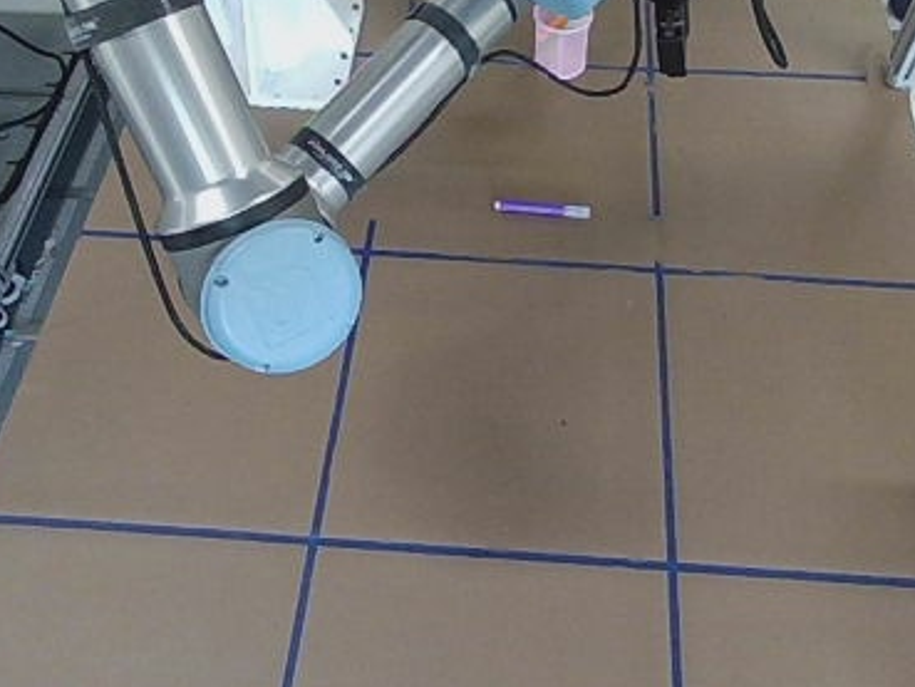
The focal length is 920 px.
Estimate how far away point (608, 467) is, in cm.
107.4
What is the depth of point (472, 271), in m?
1.234
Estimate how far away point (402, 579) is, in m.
1.000
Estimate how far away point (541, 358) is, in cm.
115.9
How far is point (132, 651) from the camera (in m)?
0.959
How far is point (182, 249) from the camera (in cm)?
64.9
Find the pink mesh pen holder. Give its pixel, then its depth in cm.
(561, 45), 141.9 cm
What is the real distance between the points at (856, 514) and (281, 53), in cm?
104.7
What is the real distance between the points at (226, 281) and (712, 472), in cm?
66.2
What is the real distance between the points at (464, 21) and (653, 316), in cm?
51.1
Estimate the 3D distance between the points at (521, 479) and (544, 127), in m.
0.574
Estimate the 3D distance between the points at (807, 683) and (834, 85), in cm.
91.3
